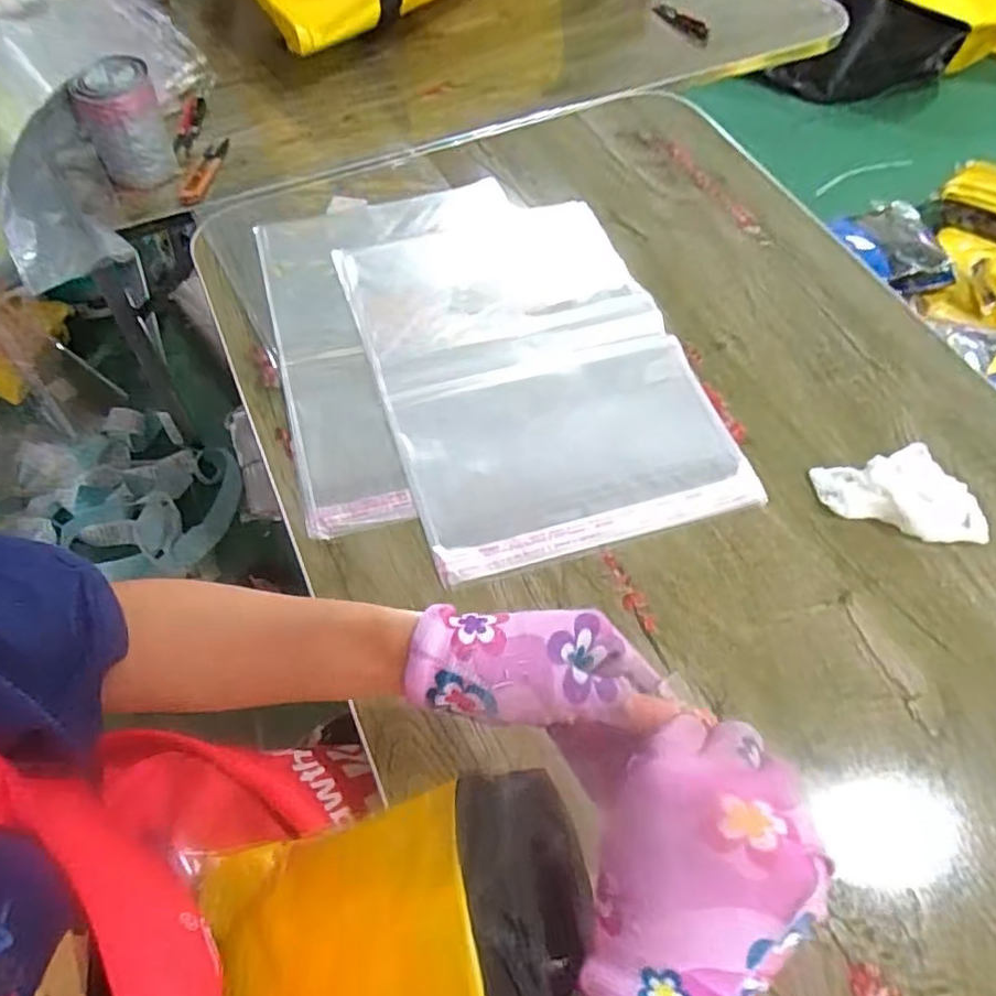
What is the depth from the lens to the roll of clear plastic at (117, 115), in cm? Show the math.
Edges: (101, 60), (152, 191)
True span parallel to the image plane ≈ 14.9 cm
Apparent span = sqrt((152 - 101)^2 + (191 - 60)^2) = 141 px
Focal length ≈ 670 px
Distance = focal length * true span / apparent span = 670 * 14.9 / 141 = 70.8 cm
